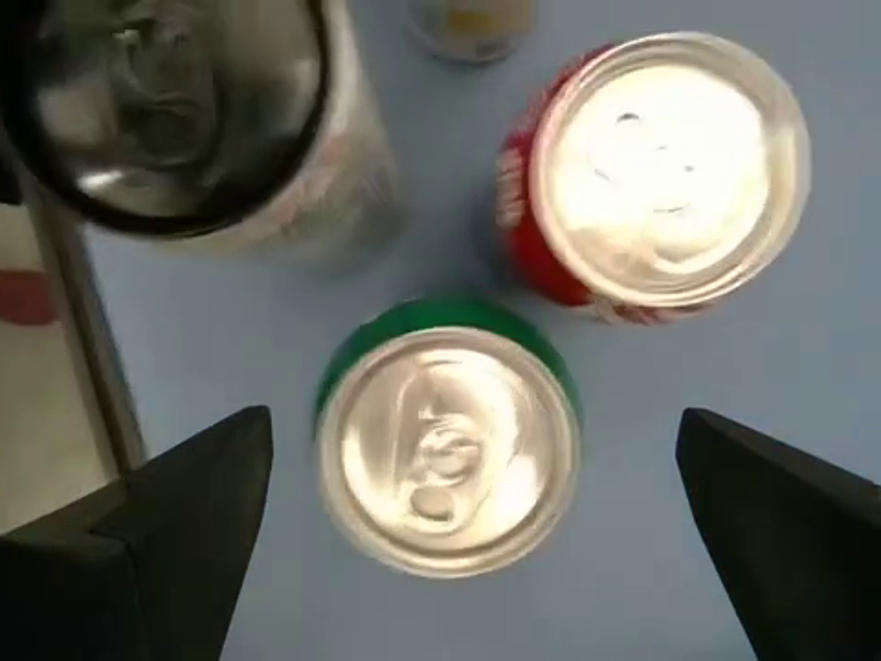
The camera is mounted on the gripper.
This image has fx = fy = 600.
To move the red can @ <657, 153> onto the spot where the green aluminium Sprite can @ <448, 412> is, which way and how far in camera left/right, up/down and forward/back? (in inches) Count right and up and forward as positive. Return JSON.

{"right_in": -1.6, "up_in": -2.0, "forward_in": 0.1}

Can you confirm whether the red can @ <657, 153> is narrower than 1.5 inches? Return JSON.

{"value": false}

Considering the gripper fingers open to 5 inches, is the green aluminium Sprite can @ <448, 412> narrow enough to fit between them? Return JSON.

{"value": true}

